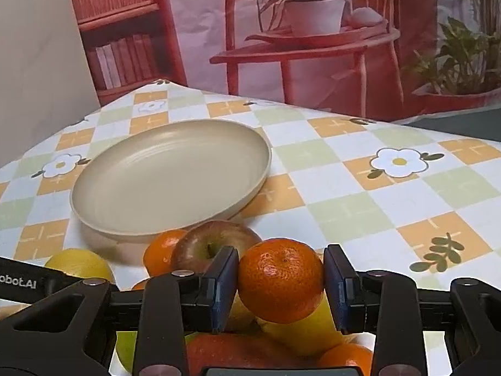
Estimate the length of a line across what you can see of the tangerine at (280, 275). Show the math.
Real size ≈ 3.1 cm
Edge pixels: (280, 238), (280, 323)
Size in pixels = 323 − 238 = 85 px
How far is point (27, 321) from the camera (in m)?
0.07
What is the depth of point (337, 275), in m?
0.11
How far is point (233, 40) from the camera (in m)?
0.89
